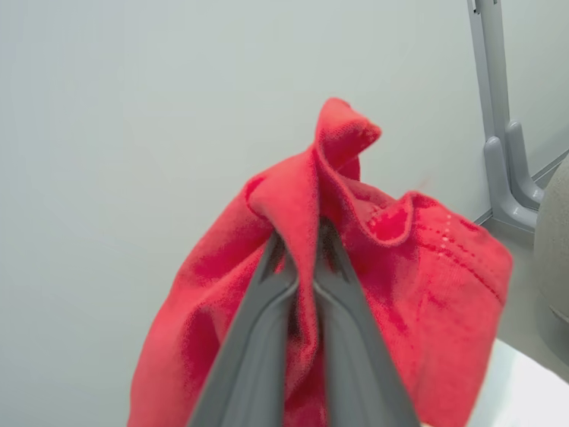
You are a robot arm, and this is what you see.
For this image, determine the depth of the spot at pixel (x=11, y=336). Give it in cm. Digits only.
48.7
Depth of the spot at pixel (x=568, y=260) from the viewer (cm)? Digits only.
44.7
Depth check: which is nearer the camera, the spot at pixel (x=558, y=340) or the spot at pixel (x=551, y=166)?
spot at pixel (x=558, y=340)
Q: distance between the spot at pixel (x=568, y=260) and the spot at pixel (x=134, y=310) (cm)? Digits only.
59.8
